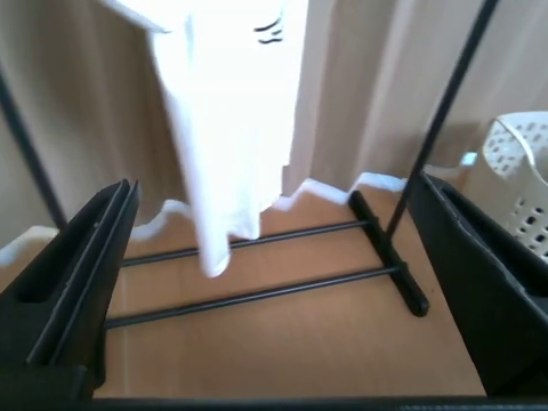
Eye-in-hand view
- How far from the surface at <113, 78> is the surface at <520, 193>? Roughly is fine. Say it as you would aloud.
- eight hundred sixty-nine millimetres
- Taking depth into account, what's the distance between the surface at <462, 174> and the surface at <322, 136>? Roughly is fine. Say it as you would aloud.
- five hundred six millimetres
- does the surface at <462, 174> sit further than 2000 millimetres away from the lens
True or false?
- false
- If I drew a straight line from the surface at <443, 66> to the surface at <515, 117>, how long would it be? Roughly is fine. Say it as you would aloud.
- two hundred twenty millimetres
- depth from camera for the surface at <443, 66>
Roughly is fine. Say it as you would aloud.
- nine hundred sixty-eight millimetres
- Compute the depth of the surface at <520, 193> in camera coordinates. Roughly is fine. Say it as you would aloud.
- seven hundred ninety-six millimetres
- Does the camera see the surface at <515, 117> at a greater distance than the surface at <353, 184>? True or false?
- false
